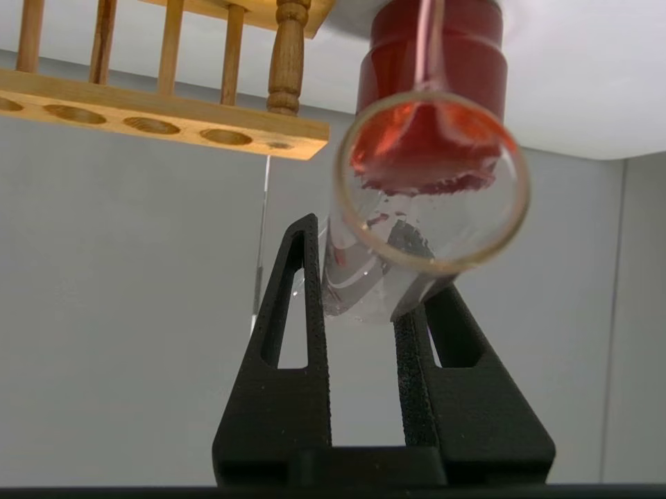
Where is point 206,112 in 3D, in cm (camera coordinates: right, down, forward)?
(-4.9, -5.3, 17.1)

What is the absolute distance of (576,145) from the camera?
467mm

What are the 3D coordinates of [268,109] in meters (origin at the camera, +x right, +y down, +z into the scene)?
(-0.028, -0.061, 0.193)

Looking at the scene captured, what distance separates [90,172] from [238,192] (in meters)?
0.122

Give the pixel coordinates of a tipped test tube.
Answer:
[424,208]

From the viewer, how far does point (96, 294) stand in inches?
14.43

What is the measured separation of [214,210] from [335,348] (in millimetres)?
174

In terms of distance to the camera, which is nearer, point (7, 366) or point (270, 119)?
point (270, 119)

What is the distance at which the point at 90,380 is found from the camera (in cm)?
37.0

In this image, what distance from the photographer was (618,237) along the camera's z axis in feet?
1.768

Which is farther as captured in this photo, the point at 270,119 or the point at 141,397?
the point at 141,397

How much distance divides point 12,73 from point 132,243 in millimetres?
236

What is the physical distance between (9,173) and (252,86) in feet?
0.669

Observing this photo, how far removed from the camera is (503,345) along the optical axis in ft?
1.623

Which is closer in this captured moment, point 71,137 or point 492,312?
point 71,137

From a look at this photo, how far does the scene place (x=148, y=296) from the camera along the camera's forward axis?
380 millimetres

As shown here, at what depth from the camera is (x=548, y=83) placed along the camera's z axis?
31.6 centimetres

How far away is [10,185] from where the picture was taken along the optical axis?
0.340m
